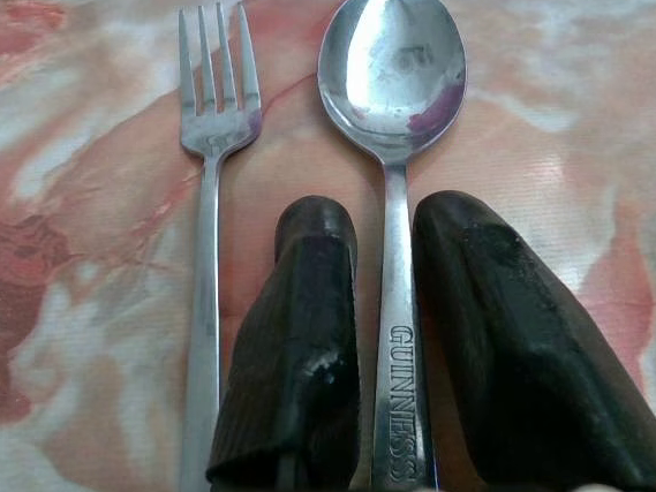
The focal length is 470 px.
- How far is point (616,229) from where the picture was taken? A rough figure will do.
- It's 4 inches away.
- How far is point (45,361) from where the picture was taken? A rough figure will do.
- It's 4 inches away.
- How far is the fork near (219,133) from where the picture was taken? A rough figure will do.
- It's 5 inches away.
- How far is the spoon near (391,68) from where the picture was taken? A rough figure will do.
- It's 5 inches away.
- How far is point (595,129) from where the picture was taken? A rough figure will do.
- It's 5 inches away.
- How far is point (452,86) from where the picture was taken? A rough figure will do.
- It's 5 inches away.
